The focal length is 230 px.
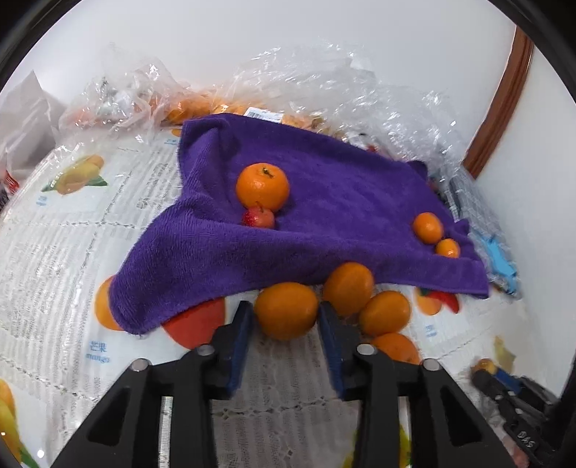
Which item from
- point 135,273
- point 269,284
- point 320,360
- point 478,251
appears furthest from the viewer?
point 478,251

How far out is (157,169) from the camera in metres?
0.191

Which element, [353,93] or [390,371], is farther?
[353,93]

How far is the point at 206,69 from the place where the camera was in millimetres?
309

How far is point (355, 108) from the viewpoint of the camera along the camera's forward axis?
0.348 metres

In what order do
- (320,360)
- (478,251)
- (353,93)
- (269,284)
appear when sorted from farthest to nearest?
1. (353,93)
2. (478,251)
3. (269,284)
4. (320,360)

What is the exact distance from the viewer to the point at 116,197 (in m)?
0.150

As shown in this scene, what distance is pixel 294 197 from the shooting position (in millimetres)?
215

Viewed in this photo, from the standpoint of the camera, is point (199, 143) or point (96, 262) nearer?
point (96, 262)

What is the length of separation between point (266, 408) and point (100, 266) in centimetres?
13.3

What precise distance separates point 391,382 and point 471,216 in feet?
1.462

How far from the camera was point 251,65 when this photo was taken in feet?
0.979

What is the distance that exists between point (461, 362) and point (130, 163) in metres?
0.388

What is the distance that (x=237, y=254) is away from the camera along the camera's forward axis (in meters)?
0.118

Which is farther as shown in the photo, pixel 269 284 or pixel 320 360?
pixel 269 284

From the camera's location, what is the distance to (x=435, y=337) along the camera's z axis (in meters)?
0.152

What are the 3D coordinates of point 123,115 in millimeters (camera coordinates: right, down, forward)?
(-208, -156, 200)

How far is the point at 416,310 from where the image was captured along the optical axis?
16.8 cm

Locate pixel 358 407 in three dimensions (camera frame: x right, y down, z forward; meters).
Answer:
(0.043, 0.101, 0.099)

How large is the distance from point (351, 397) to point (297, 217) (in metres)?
0.152

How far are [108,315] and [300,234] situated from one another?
0.124m

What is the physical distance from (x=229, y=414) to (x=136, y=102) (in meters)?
0.329

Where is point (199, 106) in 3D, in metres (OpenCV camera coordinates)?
(-0.138, -0.205, 0.296)
